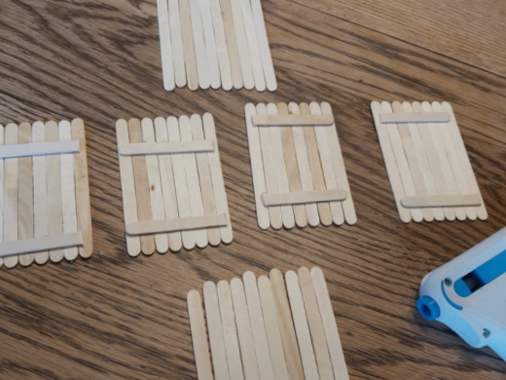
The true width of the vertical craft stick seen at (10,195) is 8 mm.
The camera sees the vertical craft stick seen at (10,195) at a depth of 517 mm.
